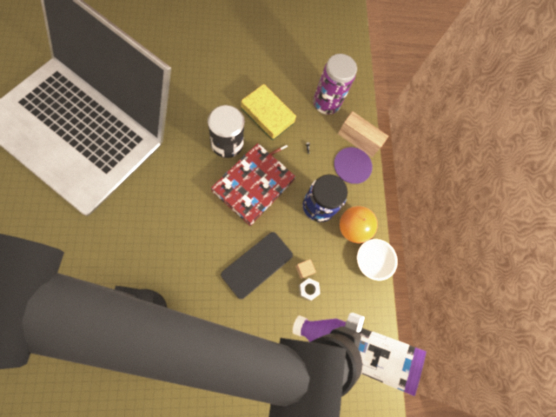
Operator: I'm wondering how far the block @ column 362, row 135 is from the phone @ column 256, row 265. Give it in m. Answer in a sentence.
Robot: The distance is about 0.378 m.
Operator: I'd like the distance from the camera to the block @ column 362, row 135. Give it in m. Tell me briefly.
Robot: 0.852 m, roughly.
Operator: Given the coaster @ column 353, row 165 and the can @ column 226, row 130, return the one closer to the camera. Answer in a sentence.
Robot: The can is nearer.
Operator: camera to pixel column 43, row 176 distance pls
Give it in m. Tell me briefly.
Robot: Roughly 0.786 m.
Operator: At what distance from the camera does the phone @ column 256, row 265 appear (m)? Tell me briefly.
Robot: 0.787 m.
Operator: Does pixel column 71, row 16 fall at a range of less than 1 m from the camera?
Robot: yes
